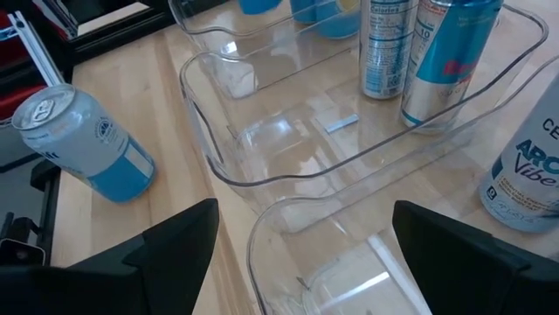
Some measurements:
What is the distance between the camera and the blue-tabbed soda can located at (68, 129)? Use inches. 9.3
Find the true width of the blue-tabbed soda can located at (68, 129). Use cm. 6.4
